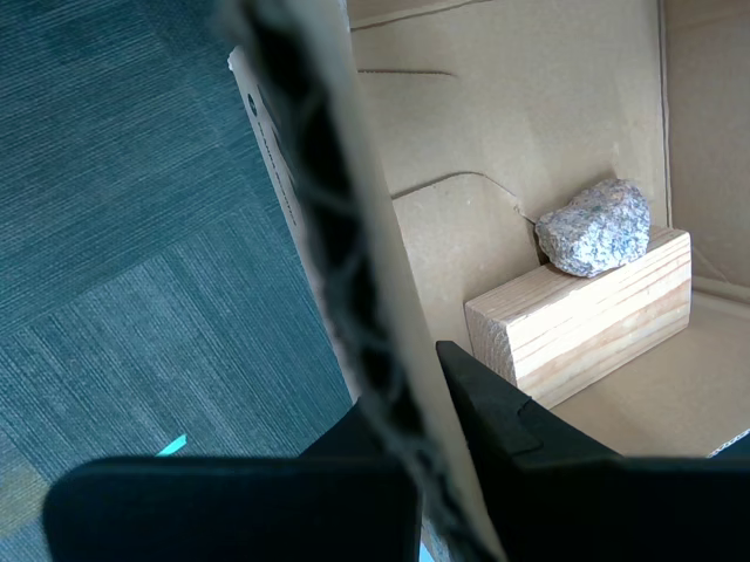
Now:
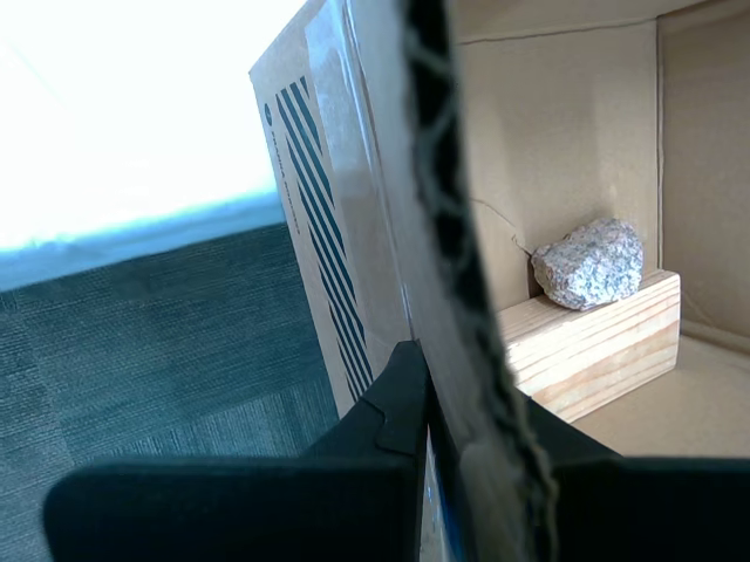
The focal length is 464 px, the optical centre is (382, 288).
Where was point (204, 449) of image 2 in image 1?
[94, 328]
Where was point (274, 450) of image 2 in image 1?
[173, 315]
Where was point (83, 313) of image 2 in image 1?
out of view
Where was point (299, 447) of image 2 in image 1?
[199, 308]
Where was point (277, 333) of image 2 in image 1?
[139, 191]
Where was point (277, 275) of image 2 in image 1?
[120, 126]
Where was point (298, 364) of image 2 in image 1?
[174, 222]
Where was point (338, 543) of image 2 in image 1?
on the gripper
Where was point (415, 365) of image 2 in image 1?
on the gripper
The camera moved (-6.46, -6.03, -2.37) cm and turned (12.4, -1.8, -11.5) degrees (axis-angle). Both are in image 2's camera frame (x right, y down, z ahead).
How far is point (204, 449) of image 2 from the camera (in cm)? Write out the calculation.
Match in image 1: (94, 328)
Lens distortion: small
Corrected for the turn = (94, 328) rotated by (-12.4, 1.8, 11.5) degrees = (94, 371)
Disparity in x = 94 - 204 = -110 px
Pixels from centre = 94 - 382 = -288 px
Depth = (focal length × move right - pixels from centre × move ahead) / disparity = (464 × (-6.46) - (-288) × (-2.37)) / (-110) = (-2997.44 - 682.56) / (-110) = -3680 / (-110) = 33.5 cm
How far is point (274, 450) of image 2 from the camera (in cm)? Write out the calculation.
Match in image 1: (173, 315)
Lens distortion: small
Corrected for the turn = (173, 315) rotated by (-12.4, 1.8, 11.5) degrees = (174, 375)
Disparity in x = 174 - 274 = -100 px
Pixels from centre = 174 - 382 = -208 px
Depth = (focal length × move right - pixels from centre × move ahead) / disparity = (464 × (-6.46) - (-208) × (-2.37)) / (-100) = (-2997.44 - 492.96) / (-100) = -3490.4 / (-100) = 34.9 cm
